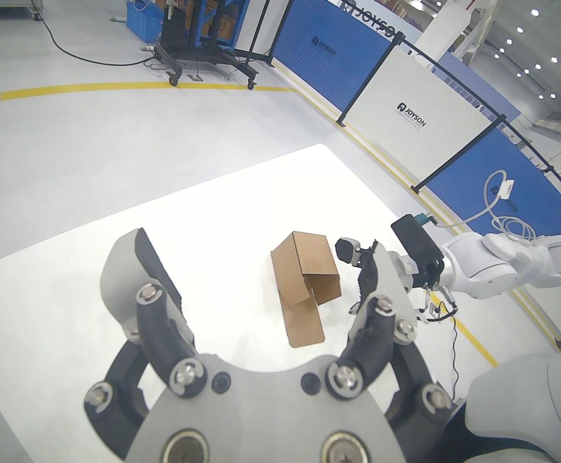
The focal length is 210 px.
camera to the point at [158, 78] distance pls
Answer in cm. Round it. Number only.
173

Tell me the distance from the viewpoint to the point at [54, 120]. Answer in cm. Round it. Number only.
107

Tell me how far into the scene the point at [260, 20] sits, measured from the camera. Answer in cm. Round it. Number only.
242

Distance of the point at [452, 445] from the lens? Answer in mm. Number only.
535

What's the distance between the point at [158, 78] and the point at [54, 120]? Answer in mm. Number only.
1000

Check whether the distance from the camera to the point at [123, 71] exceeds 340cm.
Nope.

